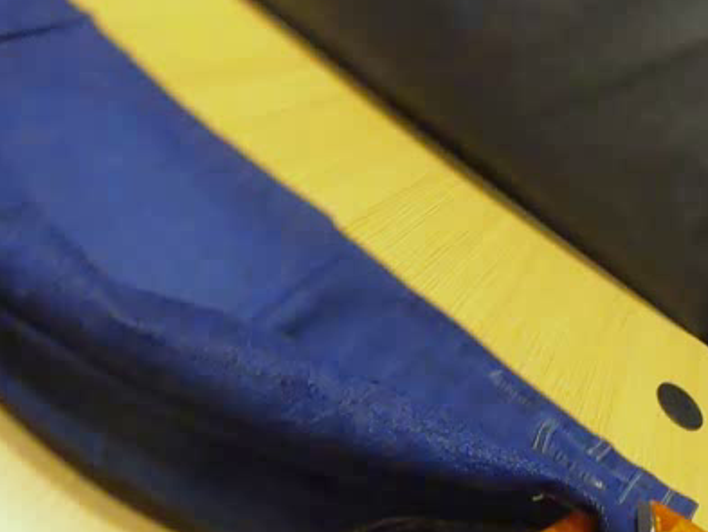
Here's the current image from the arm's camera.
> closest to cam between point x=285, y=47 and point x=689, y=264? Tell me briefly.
Should be point x=689, y=264.
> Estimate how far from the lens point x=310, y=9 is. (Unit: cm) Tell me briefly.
About 55.5 centimeters from the camera.
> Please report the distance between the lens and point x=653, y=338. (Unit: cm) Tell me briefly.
Somewhere near 48.5 centimeters.
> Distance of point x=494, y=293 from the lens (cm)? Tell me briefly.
It's roughly 44.0 centimeters from the lens.
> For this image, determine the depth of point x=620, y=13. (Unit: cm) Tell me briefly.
About 37.4 centimeters.
